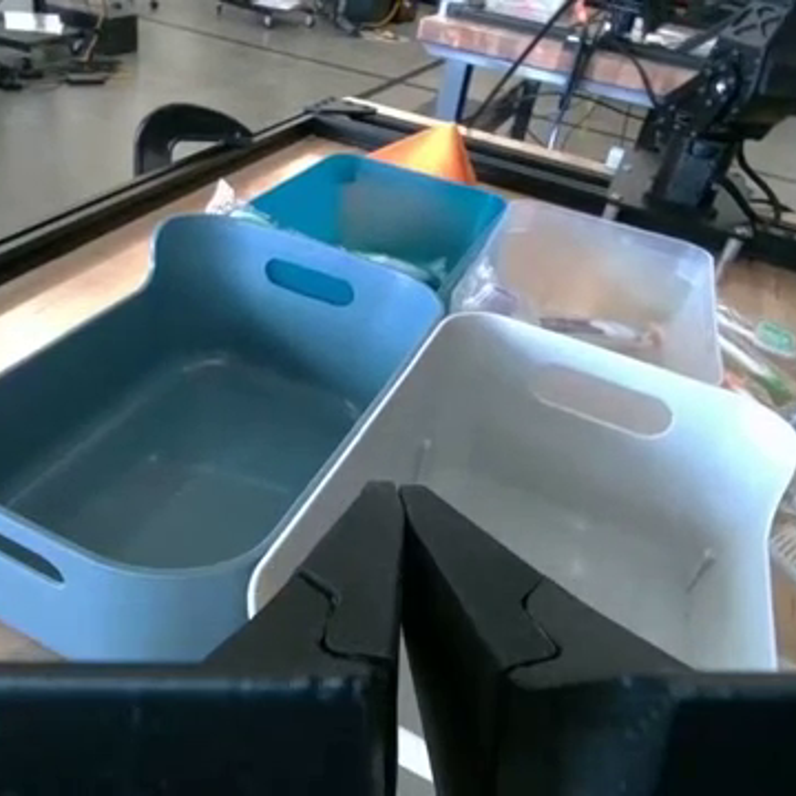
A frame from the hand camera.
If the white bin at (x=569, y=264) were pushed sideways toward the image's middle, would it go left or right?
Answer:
left
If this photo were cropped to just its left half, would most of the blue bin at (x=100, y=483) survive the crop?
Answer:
yes
